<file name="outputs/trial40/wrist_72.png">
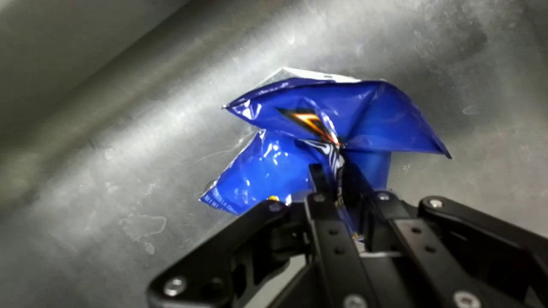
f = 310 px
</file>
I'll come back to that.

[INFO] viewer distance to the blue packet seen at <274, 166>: 17.5 centimeters
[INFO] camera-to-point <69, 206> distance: 24.0 centimeters
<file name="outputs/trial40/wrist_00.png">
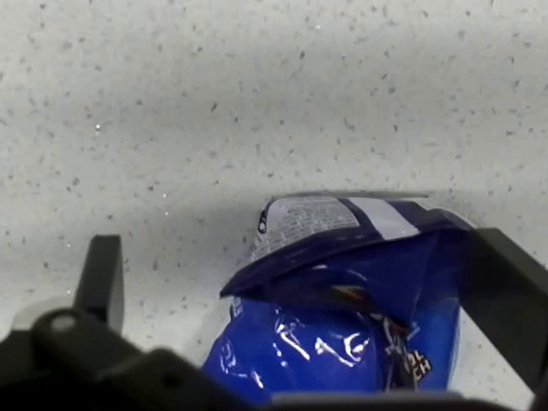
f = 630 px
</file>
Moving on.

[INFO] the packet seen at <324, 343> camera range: 25.1 centimeters
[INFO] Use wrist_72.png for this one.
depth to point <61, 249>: 24.3 centimeters
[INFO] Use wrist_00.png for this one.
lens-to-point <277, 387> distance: 25.7 centimeters
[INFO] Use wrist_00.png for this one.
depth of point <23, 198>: 25.1 centimeters
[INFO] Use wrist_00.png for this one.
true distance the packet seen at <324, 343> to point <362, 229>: 5.1 centimeters
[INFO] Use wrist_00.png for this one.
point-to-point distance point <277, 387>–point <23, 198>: 12.9 centimeters
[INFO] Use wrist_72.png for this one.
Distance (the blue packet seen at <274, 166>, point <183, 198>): 10.3 centimeters
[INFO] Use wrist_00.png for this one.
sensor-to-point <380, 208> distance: 24.3 centimeters
